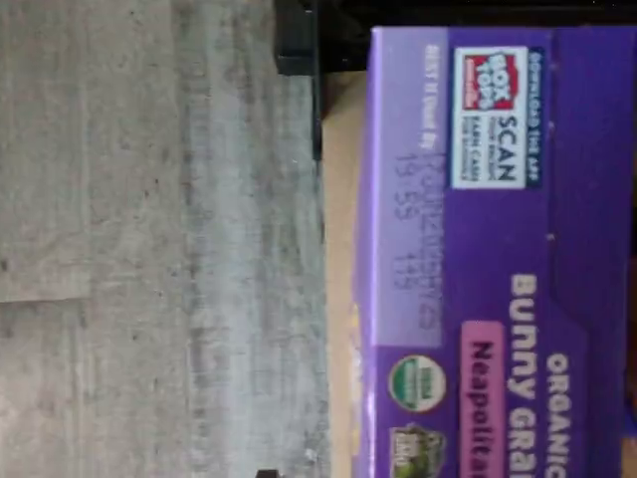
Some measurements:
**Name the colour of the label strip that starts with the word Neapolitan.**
The strip is pink.

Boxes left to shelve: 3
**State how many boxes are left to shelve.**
There are 3 boxes left to shelve.

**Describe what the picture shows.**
A purple box of organic bunny graham snacks, turned sideways, is seen beside a grey wood-look floor, with a black object at the top.

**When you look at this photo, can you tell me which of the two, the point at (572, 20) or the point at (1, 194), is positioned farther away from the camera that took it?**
point at (1, 194)

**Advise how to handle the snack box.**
Grip it gently by its sides so the cardboard isn't crushed.

